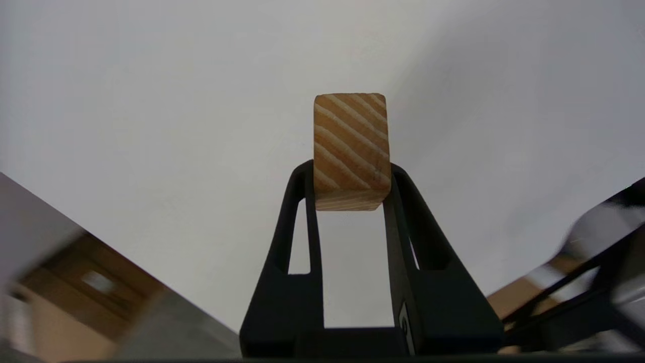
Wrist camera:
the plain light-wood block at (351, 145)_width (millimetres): 26
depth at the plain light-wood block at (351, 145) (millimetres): 111
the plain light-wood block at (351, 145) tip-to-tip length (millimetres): 44
